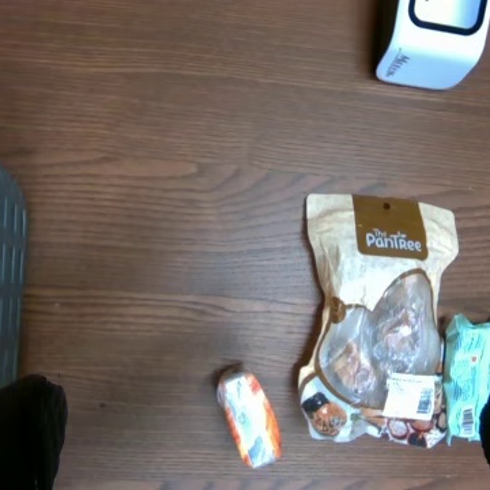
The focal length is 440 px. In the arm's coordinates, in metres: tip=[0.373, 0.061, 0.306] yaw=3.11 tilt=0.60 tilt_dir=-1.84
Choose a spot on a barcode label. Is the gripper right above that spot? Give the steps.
Barcode label: pixel (466, 433)
Going straight down, the gripper lands at: (212, 326)
Error right in the picture ≈ 0.237 m
Error up in the picture ≈ -0.098 m
Picture right, in the arm's axes = (cos(yaw), sin(yaw)) = (cos(3.11), sin(3.11)) = (-1.000, 0.032)
Picture up, in the arm's axes = (-sin(yaw), cos(yaw)) = (-0.032, -1.000)
Move = error right × picture right + error up × picture up = 0.237 × (-1.000, 0.032) + (-0.098) × (-0.032, -1.000) = (-0.234, 0.106) m
Goal = tip + move = (0.373, 0.061) + (-0.234, 0.106) = (0.139, 0.167) m
Length of the move = √((-0.234)² + 0.106²) = 0.257 m
Lined up (within 0.02 m)? 0.257 ≥ 0.02, so no
